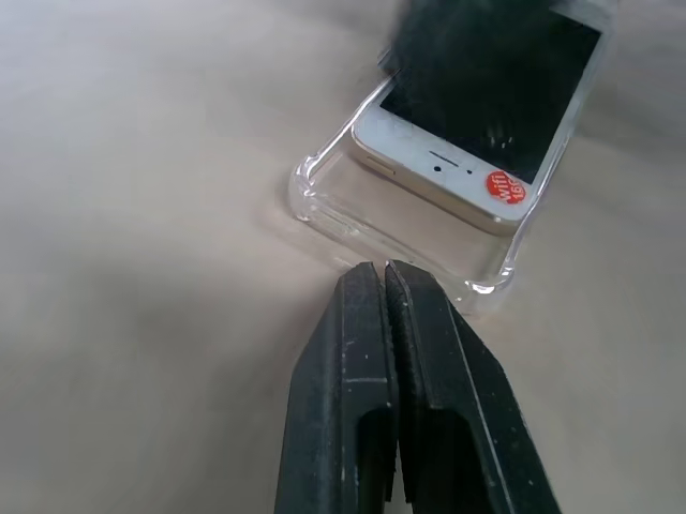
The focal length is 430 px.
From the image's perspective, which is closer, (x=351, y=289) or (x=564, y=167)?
(x=351, y=289)

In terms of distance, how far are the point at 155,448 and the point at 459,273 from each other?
0.081 m

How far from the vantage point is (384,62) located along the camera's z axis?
0.142 m

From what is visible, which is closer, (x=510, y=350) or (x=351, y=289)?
(x=351, y=289)

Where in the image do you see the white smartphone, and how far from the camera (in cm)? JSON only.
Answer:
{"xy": [487, 130], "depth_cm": 12.6}

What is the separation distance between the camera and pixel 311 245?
11.1 centimetres

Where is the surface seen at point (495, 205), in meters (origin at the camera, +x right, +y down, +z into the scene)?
(0.041, -0.014, 0.113)

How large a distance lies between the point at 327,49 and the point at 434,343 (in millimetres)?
119

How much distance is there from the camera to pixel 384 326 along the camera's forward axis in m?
0.069

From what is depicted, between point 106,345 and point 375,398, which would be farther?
point 106,345

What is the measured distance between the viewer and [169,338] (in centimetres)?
9.3

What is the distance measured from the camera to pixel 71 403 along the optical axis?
0.277 feet

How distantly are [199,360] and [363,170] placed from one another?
2.66 inches

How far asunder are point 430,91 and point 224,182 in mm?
68

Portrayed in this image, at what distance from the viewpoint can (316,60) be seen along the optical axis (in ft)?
0.468

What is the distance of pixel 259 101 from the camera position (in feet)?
0.434

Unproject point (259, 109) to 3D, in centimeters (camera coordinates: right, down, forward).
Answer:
(-2.6, -4.6, 13.1)

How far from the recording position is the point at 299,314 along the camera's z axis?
0.329ft

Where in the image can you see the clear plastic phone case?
(398,242)
